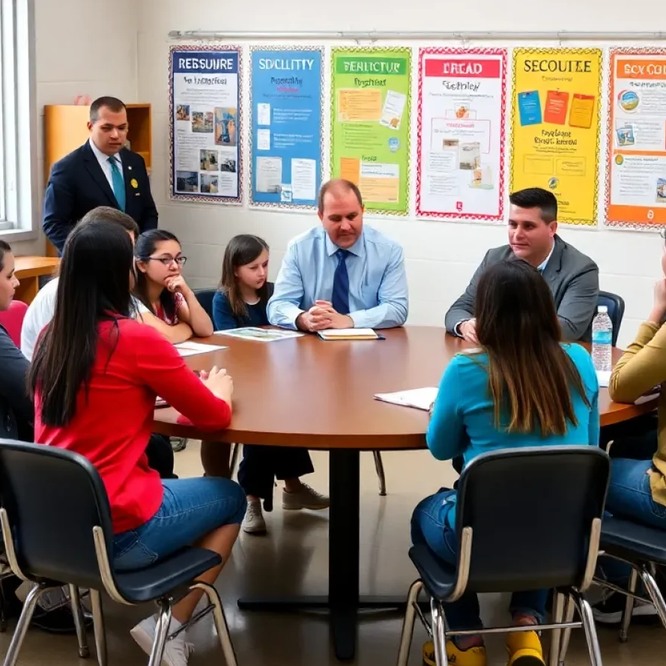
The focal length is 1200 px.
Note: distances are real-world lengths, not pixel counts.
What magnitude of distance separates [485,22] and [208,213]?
1978 mm

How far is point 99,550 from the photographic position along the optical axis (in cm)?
275

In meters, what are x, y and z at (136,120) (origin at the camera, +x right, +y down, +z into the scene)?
(-1.12, -1.22, 6.87)

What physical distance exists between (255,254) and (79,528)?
6.47ft

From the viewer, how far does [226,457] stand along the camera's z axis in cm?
441

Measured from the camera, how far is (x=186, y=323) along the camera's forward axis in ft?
14.0

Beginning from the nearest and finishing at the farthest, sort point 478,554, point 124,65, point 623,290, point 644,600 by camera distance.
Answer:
point 478,554 → point 644,600 → point 623,290 → point 124,65

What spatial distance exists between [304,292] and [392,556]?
1.07 meters

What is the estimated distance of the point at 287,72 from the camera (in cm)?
659

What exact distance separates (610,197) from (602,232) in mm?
177

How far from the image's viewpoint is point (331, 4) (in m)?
6.41

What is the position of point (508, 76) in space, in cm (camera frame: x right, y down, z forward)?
(88, -128, 598)

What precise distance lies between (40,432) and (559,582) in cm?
132

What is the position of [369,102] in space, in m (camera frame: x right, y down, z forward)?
(0.19, -1.23, 6.37)

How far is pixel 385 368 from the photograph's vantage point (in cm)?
381

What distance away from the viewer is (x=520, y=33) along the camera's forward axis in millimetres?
5906

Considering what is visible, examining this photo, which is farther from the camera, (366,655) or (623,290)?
(623,290)

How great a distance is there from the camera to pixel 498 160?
19.9 ft

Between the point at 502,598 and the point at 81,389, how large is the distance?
179 cm

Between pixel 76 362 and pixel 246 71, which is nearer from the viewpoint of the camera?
pixel 76 362

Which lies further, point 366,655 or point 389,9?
point 389,9

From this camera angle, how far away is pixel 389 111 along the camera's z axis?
632cm

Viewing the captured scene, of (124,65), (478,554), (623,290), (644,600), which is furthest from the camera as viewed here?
(124,65)
